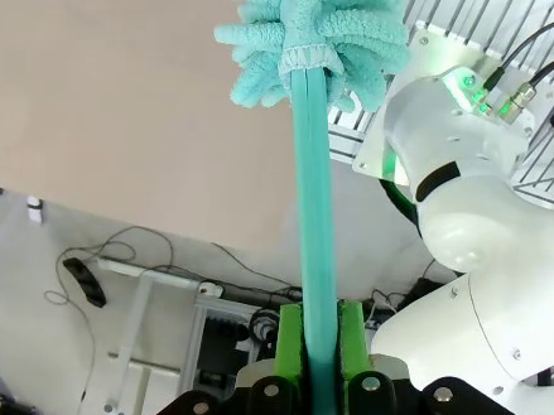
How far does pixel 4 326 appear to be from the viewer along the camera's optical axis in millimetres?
2641

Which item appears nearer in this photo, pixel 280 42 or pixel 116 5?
pixel 280 42

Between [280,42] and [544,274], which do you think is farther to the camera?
[544,274]

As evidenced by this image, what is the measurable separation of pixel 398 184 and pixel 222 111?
32.3cm

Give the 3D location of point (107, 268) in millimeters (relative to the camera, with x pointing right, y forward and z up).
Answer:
(-790, 2032, -284)

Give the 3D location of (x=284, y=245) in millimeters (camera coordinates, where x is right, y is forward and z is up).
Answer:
(31, 1869, -155)

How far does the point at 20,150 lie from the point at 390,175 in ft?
1.710

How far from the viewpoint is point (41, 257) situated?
207.8 cm

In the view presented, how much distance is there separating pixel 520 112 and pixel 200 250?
1.576m

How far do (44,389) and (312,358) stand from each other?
13.232 feet

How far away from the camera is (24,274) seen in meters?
2.189

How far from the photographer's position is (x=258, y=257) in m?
1.939

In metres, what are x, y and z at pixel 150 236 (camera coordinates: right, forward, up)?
(-0.536, 1.898, -0.124)

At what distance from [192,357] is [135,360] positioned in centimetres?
103.6

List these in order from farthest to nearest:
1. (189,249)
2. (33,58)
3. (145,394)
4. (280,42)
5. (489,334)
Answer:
(145,394) > (189,249) > (33,58) > (489,334) > (280,42)

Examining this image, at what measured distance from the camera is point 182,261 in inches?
78.43

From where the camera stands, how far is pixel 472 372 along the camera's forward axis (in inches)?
13.05

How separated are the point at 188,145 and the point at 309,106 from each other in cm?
40.6

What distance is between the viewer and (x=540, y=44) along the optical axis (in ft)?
1.697

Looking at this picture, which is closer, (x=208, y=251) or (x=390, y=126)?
(x=390, y=126)

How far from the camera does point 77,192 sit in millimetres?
565

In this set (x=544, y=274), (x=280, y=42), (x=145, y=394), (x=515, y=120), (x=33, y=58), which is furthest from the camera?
(x=145, y=394)

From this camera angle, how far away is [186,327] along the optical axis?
2.314 metres
